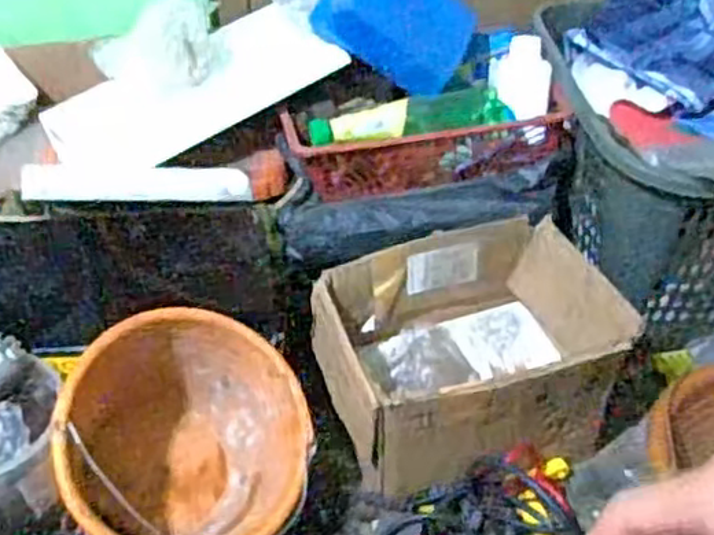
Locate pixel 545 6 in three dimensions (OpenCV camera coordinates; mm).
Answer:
(252, -349, 1147)

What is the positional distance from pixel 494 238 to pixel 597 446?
0.275 meters

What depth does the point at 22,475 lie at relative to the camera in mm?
866

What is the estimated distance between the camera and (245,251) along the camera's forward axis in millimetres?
1023

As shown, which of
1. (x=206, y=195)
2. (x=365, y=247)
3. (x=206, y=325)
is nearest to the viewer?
(x=206, y=195)

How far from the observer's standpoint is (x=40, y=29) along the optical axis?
3.539 ft

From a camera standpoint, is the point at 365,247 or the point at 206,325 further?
the point at 365,247

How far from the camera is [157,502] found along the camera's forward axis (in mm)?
941

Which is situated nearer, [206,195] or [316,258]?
[206,195]

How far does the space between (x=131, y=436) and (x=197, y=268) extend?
21.9cm

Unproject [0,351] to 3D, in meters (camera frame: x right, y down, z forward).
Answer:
(-0.370, 0.088, 0.882)

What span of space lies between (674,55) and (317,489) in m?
0.691

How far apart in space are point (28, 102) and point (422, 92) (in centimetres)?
48.3

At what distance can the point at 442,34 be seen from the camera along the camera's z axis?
1.001m

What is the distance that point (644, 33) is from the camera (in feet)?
3.628

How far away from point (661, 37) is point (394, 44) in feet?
1.216

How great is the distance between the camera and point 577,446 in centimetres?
98.5

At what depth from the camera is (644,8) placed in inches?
44.13

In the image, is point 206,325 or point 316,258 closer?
point 206,325

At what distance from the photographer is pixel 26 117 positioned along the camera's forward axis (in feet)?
3.445

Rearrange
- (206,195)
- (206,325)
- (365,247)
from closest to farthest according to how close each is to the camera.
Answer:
(206,195), (206,325), (365,247)

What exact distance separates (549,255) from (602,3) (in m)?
0.361

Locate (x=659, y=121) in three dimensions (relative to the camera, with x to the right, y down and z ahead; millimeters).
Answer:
(358, -173, 1020)
